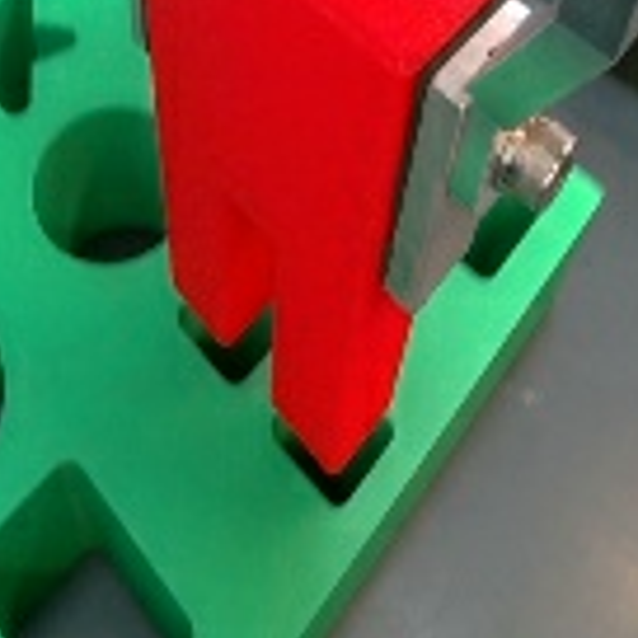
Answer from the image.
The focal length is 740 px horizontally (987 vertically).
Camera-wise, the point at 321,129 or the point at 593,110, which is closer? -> The point at 321,129.
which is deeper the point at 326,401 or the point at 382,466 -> The point at 382,466.
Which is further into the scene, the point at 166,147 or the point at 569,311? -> The point at 569,311.
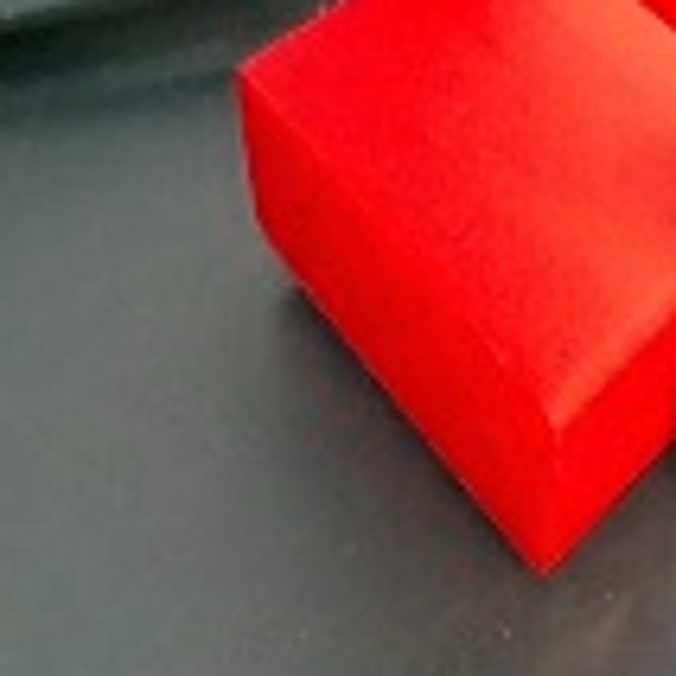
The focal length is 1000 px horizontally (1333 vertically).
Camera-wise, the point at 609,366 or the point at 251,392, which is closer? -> The point at 609,366.
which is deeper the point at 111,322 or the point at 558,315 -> The point at 111,322.
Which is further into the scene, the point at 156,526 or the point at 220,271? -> The point at 220,271.
